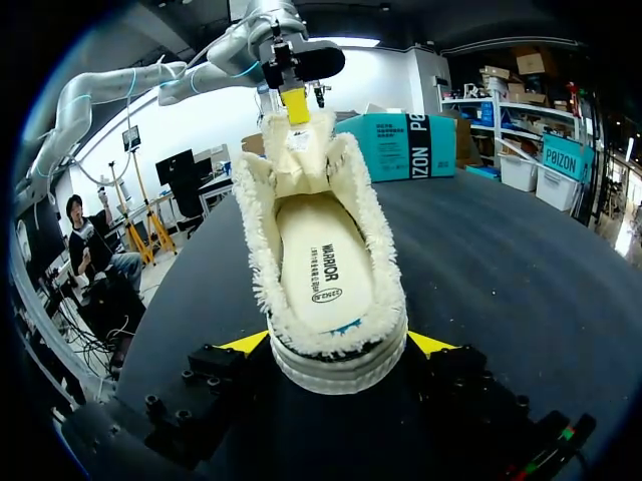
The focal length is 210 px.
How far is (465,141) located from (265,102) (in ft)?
6.29

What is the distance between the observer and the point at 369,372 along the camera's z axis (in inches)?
3.07

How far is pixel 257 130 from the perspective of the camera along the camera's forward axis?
2.66 meters

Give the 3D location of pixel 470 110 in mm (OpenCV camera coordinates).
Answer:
(2014, -2138, 2076)

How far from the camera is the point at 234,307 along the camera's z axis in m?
0.15

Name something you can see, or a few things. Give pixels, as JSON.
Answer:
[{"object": "white insole", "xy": [322, 267]}]

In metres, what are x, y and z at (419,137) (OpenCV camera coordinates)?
(0.182, -0.251, 0.374)

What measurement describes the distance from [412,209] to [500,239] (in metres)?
0.12

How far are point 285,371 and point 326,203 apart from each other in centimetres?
12.5

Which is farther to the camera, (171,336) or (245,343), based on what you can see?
(171,336)

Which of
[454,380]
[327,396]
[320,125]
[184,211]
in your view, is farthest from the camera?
[184,211]

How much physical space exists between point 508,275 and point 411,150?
0.35 m

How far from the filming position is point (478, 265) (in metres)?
0.15

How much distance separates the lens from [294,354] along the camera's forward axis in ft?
0.24

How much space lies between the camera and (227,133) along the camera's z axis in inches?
101.51

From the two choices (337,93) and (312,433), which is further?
(337,93)

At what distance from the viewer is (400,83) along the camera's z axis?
2.58 m

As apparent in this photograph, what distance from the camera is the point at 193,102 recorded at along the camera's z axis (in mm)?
2132
